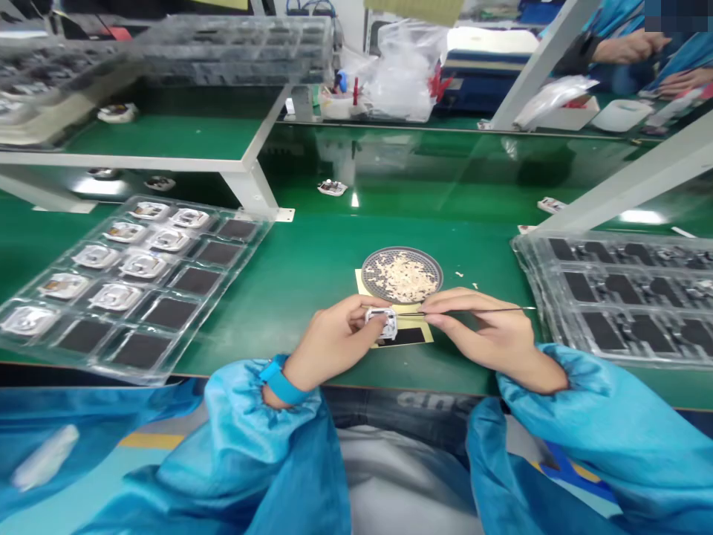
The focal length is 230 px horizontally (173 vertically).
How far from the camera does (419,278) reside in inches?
13.34

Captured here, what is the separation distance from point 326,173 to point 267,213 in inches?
20.13

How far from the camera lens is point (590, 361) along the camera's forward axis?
0.225 metres

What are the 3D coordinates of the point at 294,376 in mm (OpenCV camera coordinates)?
(-61, 141, 226)

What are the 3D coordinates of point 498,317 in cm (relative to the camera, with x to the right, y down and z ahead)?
(12.5, 5.8, 20.7)

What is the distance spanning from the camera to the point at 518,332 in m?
0.207

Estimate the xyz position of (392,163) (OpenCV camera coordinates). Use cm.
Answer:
(11.6, -45.0, 75.2)

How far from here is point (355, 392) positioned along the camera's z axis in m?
0.424

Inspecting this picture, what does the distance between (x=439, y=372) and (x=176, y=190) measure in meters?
0.874

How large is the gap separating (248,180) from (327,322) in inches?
10.05

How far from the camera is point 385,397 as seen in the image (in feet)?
1.411

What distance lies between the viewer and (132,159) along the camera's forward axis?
26.4cm

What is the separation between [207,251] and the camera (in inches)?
12.98

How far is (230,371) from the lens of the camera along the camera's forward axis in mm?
248

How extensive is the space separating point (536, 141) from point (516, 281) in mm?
586

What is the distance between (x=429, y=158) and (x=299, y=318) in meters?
0.768

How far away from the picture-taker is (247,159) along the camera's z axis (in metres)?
0.278
